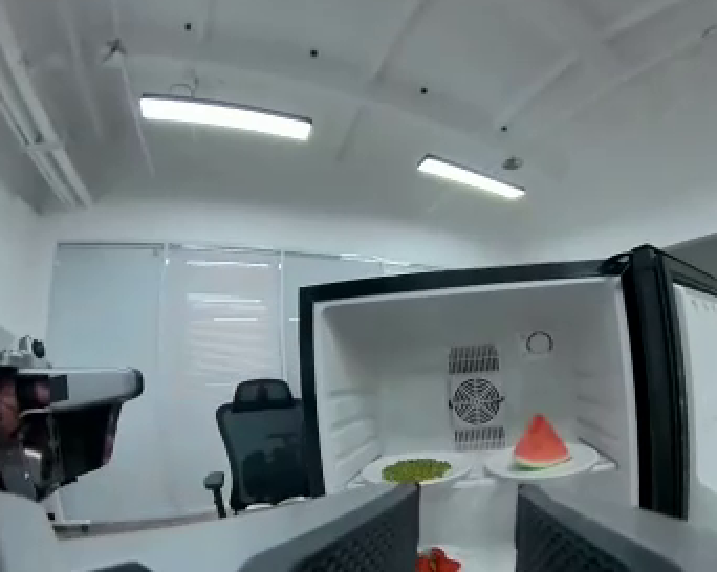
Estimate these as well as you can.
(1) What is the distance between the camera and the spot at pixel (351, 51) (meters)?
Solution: about 2.588 meters
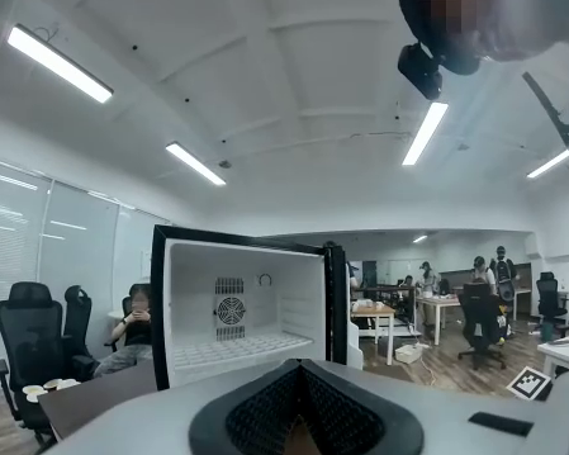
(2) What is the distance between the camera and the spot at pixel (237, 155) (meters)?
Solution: about 3.789 meters
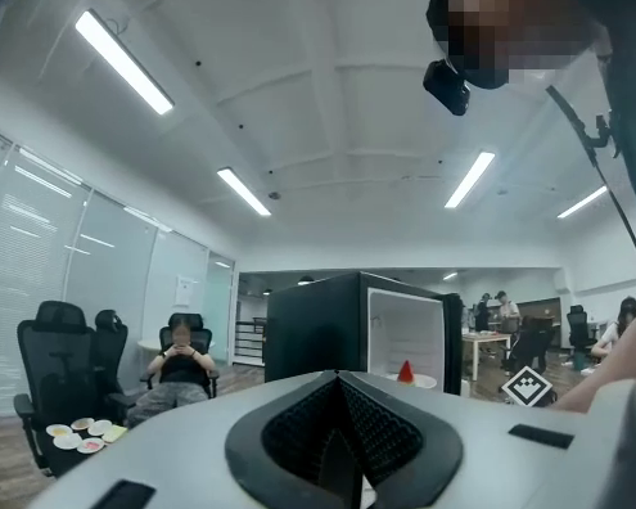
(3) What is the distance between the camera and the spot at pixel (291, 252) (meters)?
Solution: about 4.052 meters
